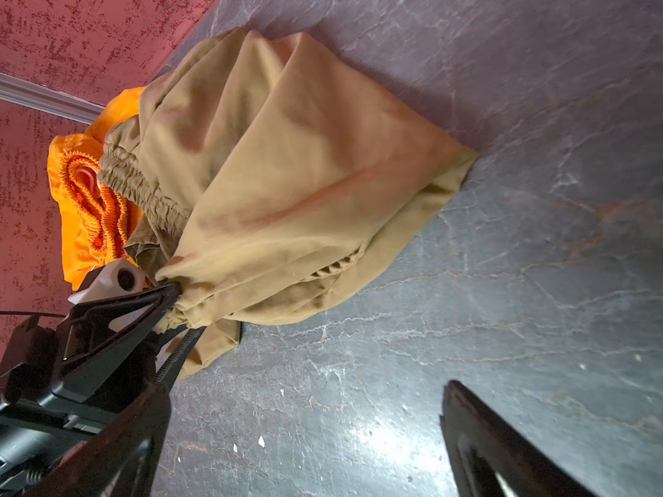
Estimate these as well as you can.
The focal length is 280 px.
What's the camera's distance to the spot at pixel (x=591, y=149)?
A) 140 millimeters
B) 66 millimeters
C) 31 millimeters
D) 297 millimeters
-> A)
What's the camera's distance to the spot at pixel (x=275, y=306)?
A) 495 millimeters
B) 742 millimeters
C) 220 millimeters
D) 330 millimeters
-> C)
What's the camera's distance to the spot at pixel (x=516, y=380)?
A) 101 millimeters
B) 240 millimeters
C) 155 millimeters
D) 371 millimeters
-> C)
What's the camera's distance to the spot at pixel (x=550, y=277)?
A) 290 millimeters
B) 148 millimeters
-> B)
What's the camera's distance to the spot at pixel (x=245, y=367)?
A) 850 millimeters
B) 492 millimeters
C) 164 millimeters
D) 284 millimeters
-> D)
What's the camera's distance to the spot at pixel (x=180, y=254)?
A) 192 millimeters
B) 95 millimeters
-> A)
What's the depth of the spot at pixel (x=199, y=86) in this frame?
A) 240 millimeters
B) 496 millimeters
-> A)
